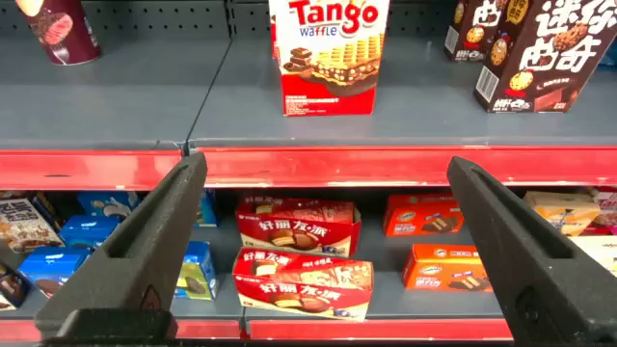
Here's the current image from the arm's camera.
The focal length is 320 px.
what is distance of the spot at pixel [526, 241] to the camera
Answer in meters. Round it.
About 0.08 m.
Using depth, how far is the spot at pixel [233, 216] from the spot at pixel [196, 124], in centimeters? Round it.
About 43 cm.
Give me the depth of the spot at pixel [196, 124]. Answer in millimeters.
About 343 mm.
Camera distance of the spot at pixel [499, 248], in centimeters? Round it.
About 9 cm.
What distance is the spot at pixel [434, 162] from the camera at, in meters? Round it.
About 0.32 m.
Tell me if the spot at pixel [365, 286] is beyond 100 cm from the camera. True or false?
False.
